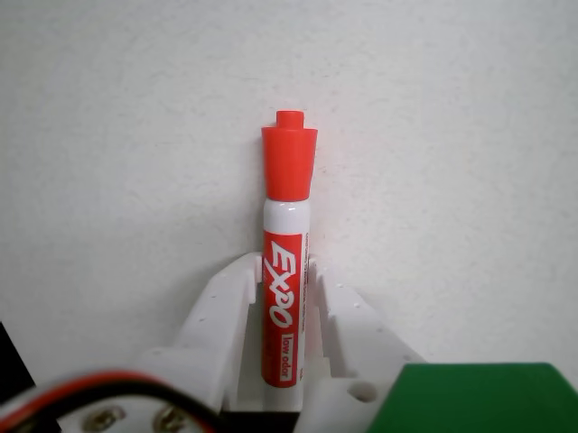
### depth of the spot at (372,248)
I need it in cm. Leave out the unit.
15

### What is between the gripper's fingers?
An Expo marker is between the two gripper fingers.

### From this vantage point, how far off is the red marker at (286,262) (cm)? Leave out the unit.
13

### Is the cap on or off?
The cap is on.

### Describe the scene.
A red and white Expo marker sits between two pale gripper fingers, above a plain light surface. A green object is at the bottom right, and a red and black cable with some screws shows at the bottom left.

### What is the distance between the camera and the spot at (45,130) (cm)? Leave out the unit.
14

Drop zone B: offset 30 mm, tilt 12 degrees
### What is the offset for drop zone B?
30 mm

